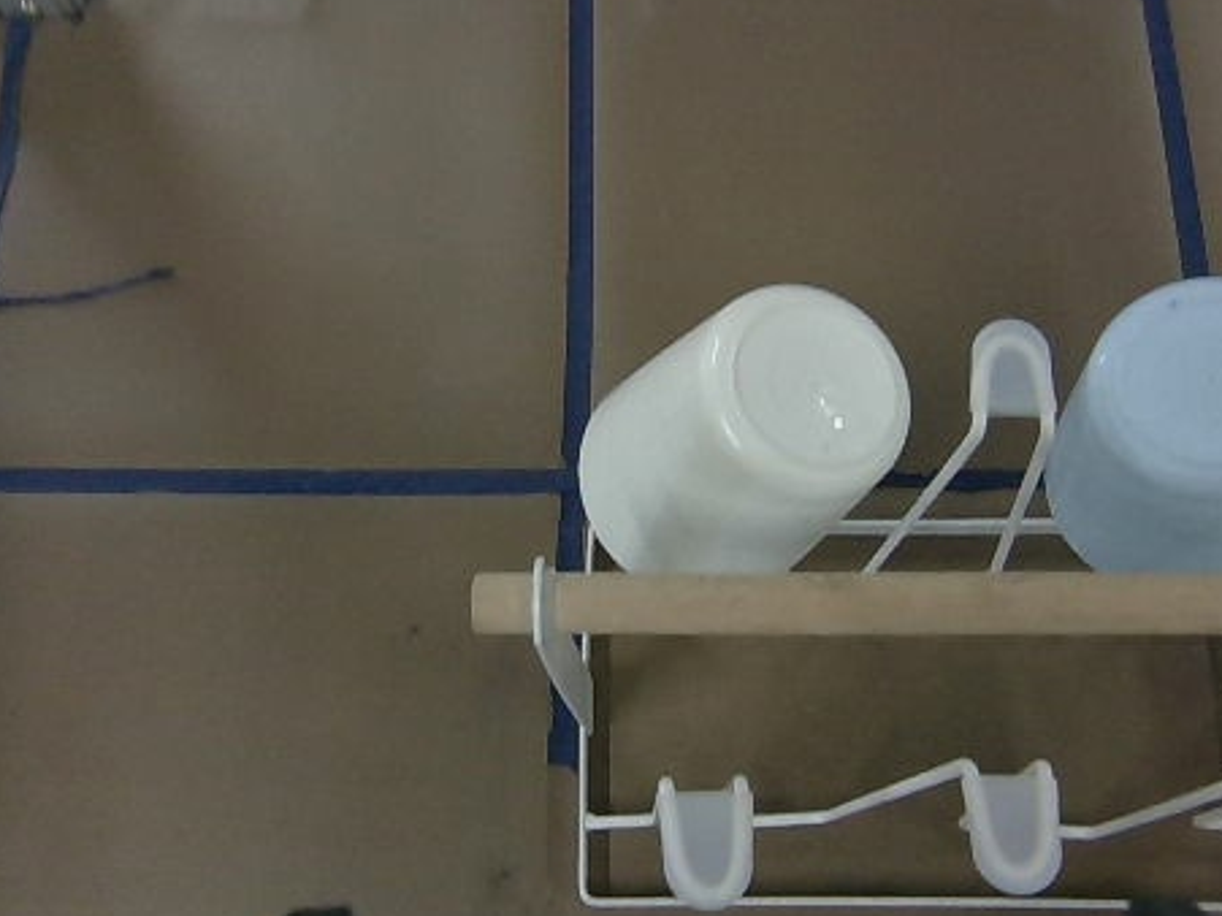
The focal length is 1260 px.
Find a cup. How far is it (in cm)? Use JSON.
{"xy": [746, 437], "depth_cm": 30.2}
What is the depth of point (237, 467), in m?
0.474
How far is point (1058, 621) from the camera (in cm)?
27.2
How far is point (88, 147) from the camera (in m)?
0.518
